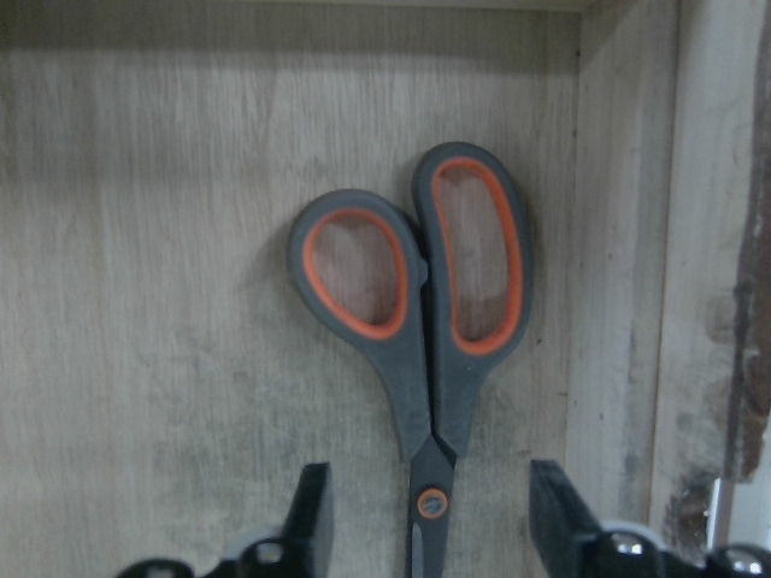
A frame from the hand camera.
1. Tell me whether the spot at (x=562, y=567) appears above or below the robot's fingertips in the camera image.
Below.
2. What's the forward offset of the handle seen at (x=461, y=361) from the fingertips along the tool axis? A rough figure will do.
3 cm.
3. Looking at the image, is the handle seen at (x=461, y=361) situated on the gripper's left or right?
Right.
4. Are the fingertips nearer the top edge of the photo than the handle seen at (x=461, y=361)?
No.
